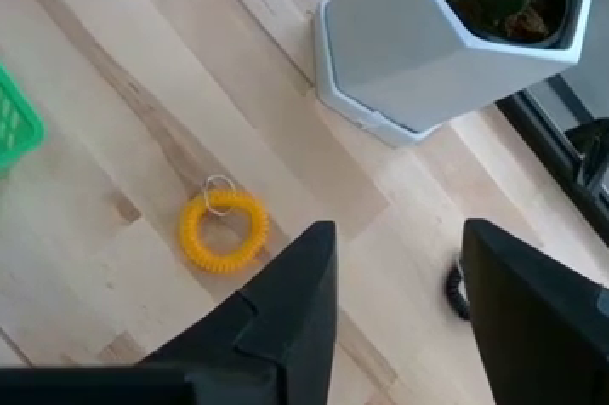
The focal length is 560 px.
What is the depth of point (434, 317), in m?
0.375
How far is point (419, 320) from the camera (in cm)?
36.9
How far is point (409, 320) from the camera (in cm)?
36.6
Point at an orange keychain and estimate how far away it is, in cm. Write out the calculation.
Pixel: (218, 199)
Edge pixels: (195, 262), (249, 194)
Apparent size = sqrt((249 - 195)**2 + (262 - 194)**2) = 87 px
True size ~ 5.0 cm
Distance from the camera = focal length * true size / apparent size = 560 * 5.0 / 87 = 32.2 cm
